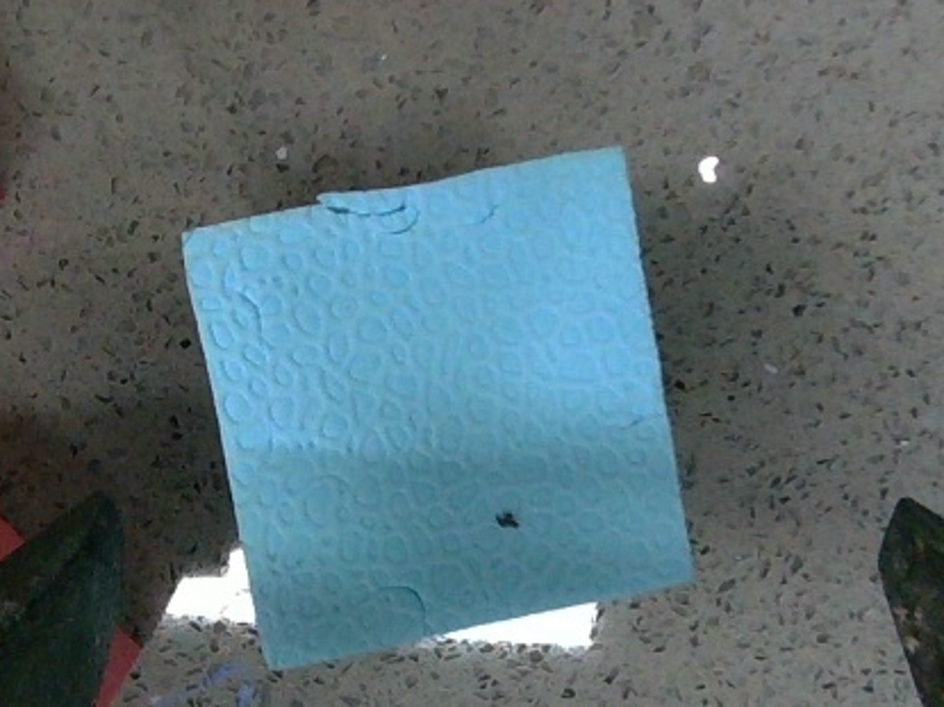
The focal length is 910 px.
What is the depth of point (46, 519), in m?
0.172
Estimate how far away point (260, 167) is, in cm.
17.3
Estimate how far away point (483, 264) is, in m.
0.116
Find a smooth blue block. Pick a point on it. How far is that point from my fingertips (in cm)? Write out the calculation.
Where the fingertips would meet: pixel (501, 530), depth ≈ 10.2 cm
Smooth blue block: pixel (440, 398), depth ≈ 11.6 cm
Ahead = object depth − fingertip depth = 11.6 − 10.2 = 1.4 cm
Right of the fingertips ≈ -0.6 cm
Down from the fingertips ≈ -1.4 cm
Total distance = √(ahead² + right² + down²) = √(1.4² + (-0.6)² + (-1.4)²) = 2.1 cm
